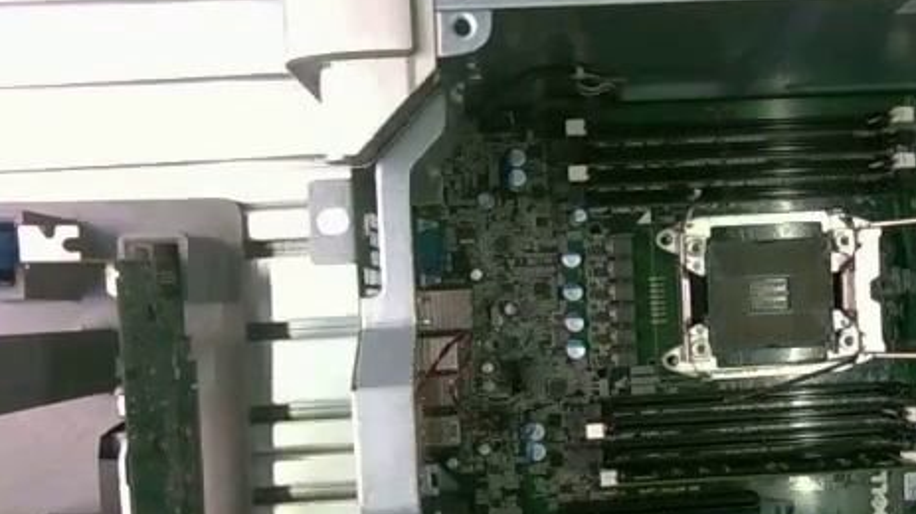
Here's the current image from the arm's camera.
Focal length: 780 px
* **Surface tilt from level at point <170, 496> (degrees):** 89
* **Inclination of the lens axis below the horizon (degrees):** 84
